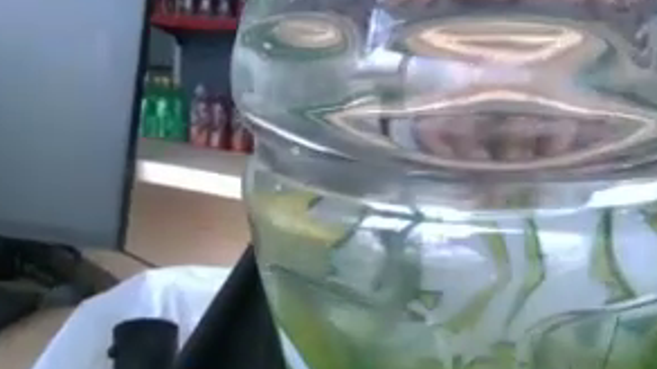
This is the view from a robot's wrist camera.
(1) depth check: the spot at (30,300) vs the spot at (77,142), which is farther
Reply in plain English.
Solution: The farther one is the spot at (30,300).
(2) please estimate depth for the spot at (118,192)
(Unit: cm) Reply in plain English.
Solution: I'd say 67.3 cm.
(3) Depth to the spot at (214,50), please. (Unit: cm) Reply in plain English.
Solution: It's roughly 225.9 cm from the lens.
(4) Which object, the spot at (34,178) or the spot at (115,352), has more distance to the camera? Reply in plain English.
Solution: Farther: the spot at (34,178)
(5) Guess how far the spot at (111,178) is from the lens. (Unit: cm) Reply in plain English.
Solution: 67.6 cm from the camera.
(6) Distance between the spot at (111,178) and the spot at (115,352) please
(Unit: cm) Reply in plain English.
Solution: roughly 34.4 cm
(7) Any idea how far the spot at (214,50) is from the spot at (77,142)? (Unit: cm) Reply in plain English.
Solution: ~161.3 cm
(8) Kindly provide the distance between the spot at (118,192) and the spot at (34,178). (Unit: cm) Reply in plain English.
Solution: Around 8.2 cm.
